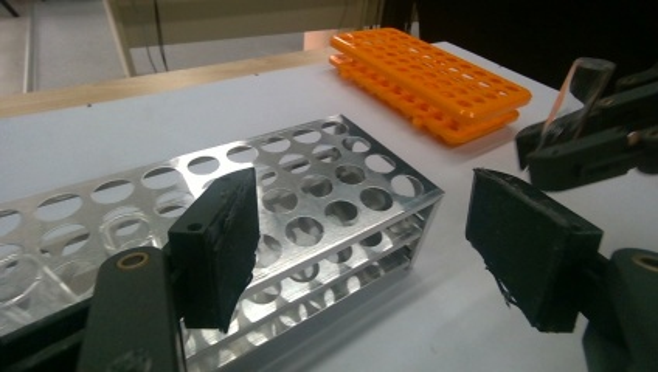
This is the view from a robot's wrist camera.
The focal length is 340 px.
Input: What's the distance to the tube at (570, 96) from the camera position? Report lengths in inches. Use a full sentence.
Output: Looking through the camera, the tube at (570, 96) is about 5.9 inches away.
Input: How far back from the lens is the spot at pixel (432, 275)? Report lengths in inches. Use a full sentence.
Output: Measured from the camera, the spot at pixel (432, 275) is 9.4 inches away.
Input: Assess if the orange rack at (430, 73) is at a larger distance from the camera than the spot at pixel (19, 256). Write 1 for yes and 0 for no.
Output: 1
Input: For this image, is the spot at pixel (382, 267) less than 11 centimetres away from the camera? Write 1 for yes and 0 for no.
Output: 0
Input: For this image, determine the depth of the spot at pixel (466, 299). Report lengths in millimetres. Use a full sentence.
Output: The estimated depth of the spot at pixel (466, 299) from the camera is 226 millimetres.
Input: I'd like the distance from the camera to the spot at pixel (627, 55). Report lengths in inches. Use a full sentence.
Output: Relative to the camera, the spot at pixel (627, 55) sits at a depth of 31.7 inches.
